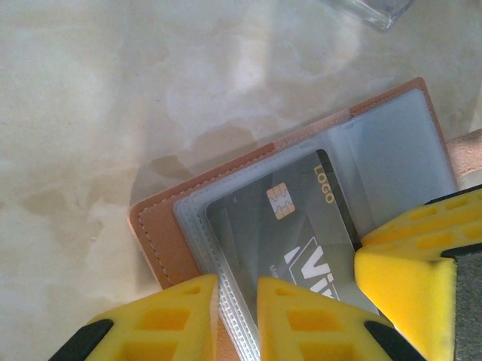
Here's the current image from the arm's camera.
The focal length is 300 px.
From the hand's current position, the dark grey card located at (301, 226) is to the right.
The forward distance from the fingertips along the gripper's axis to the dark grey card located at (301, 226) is 1.9 centimeters.
